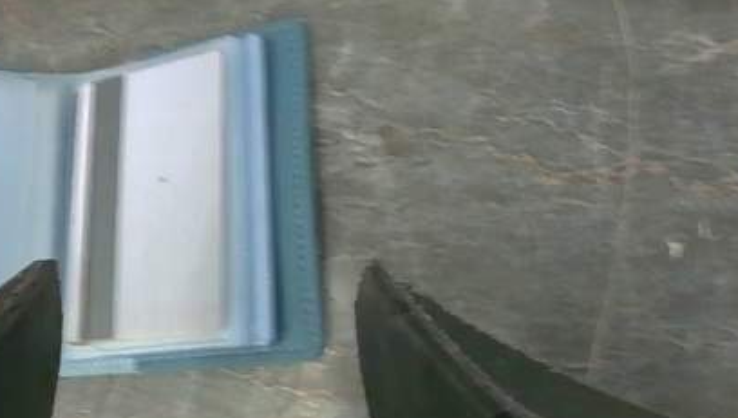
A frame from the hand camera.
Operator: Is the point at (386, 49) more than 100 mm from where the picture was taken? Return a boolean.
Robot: true
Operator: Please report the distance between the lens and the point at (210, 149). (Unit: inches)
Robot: Around 8.9 in.
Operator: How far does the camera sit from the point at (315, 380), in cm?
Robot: The camera is 21.2 cm from the point at (315, 380).
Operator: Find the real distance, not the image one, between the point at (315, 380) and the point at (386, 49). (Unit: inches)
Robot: Estimated: 3.8 in.
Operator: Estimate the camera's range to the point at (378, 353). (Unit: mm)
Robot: It's roughly 130 mm from the lens.
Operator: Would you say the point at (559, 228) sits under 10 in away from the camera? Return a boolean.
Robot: true
